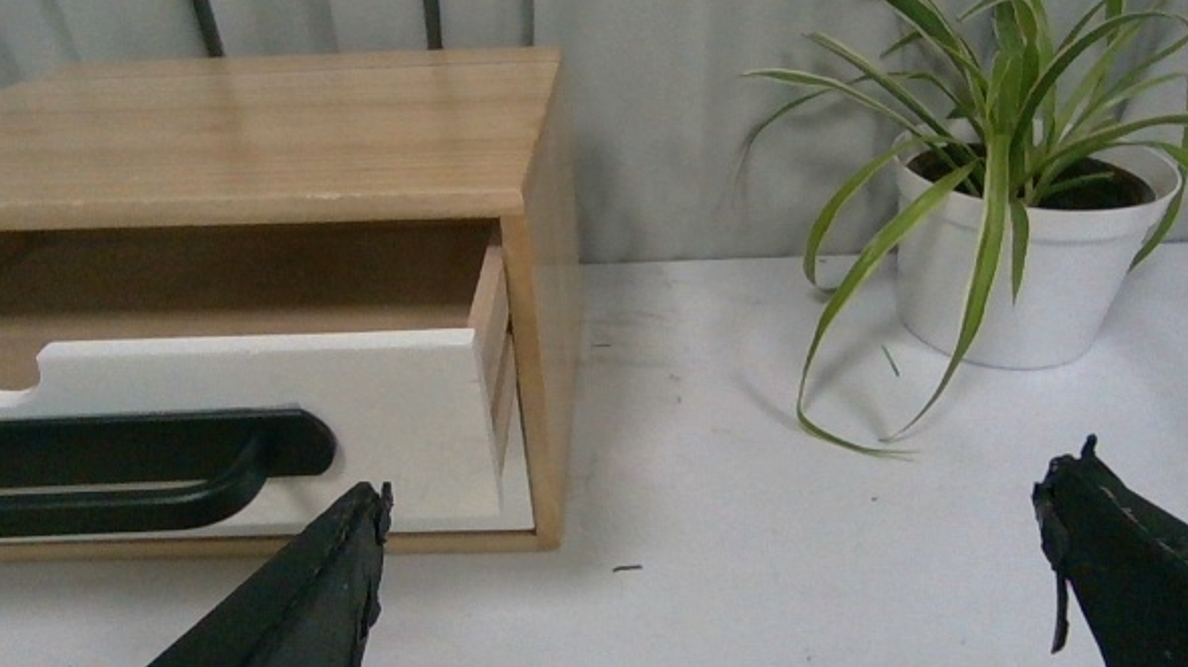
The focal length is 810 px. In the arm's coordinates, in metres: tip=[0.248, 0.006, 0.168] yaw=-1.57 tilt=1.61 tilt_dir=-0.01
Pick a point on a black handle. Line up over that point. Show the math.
Black handle: at (33, 468)
Going straight down, the gripper lands: below the picture
Offset right in the picture ≈ -0.209 m
Offset up in the picture ≈ 0.137 m
Picture right, in the arm's axes = (cos(yaw), sin(yaw)) = (cos(-1.57), sin(-1.57)) = (0.001, -1.000)
Picture up, in the arm's axes = (-sin(yaw), cos(yaw)) = (1.000, 0.001)
Move = offset right · picture right + offset up · picture up = -0.209 · (0.001, -1.000) + 0.137 · (1.000, 0.001) = (0.137, 0.209) m
Target = tip + move = (0.248, 0.006) + (0.137, 0.209) = (0.385, 0.215) m
Length of the move = √(0.137² + 0.209²) = 0.250 m
Lined up already (within 0.02 m)? 0.250 ≥ 0.02, so no
